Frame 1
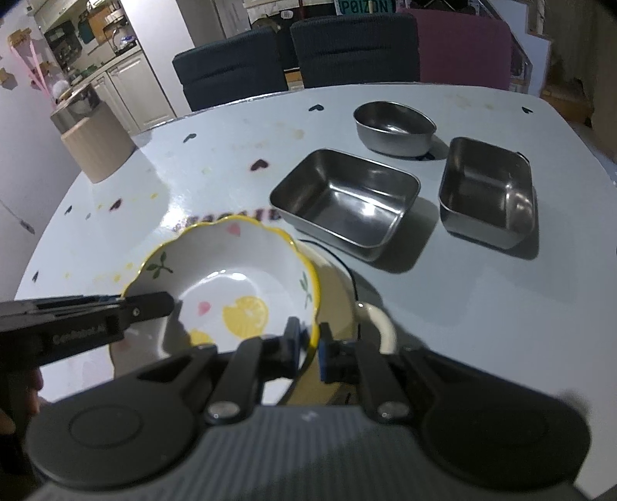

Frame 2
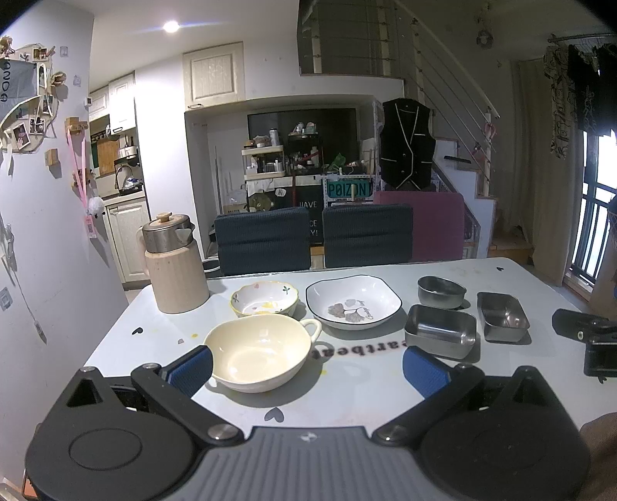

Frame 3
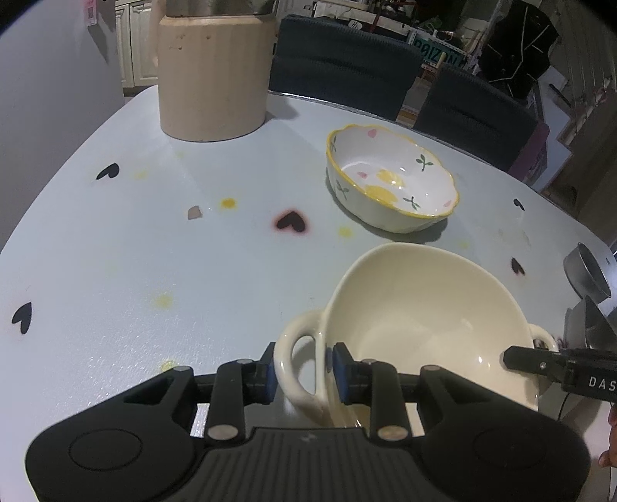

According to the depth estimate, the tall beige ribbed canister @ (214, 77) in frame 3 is 222 mm from the camera.
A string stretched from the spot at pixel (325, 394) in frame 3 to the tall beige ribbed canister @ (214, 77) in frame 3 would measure 290 mm.
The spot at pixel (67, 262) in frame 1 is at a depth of 419 mm.
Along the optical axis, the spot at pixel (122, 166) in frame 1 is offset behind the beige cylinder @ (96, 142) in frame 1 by 95 mm.
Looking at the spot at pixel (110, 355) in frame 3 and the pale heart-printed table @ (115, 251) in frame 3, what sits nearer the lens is the spot at pixel (110, 355) in frame 3.
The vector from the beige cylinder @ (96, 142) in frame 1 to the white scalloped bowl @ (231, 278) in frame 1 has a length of 547 mm.
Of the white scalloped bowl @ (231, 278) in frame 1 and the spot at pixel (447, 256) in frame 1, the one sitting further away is the spot at pixel (447, 256) in frame 1.
